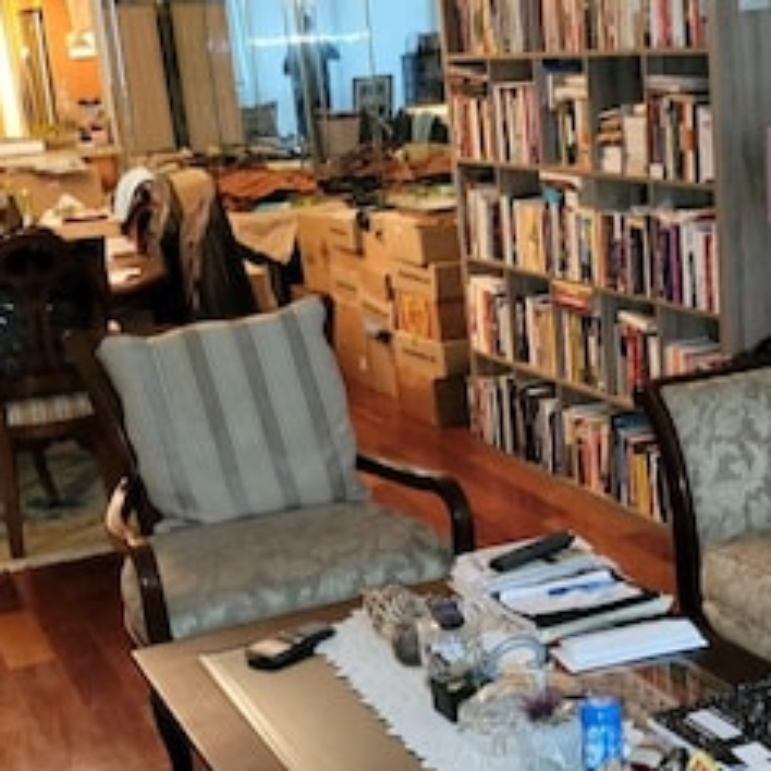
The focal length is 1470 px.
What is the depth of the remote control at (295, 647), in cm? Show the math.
Edges: (246, 663), (335, 629)
Physical size across the line of sight ~ 16.7 cm
Size in pixels = sqrt((335 - 246)**2 + (663 - 629)**2) = 95 px
Distance from the camera = focal length * physical size / size in pixels = 1470 * 16.7 / 95 = 258.4 cm
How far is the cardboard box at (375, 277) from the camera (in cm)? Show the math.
Edges: (375, 252), (375, 307)
Physical size across the line of sight ~ 23.7 cm
Size in pixels = 307 - 252 = 55 px
Distance from the camera = focal length * physical size / size in pixels = 1470 * 23.7 / 55 = 633.4 cm
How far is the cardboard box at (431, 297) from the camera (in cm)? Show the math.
Edges: (433, 264), (433, 340)
Physical size across the line of sight ~ 30.5 cm
Size in pixels = 340 - 264 = 76 px
Distance from the camera = focal length * physical size / size in pixels = 1470 * 30.5 / 76 = 589.9 cm
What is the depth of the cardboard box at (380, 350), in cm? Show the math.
Edges: (372, 305), (379, 392)
Physical size across the line of sight ~ 38.7 cm
Size in pixels = sqrt((379 - 372)**2 + (392 - 305)**2) = 87 px
Distance from the camera = focal length * physical size / size in pixels = 1470 * 38.7 / 87 = 653.9 cm
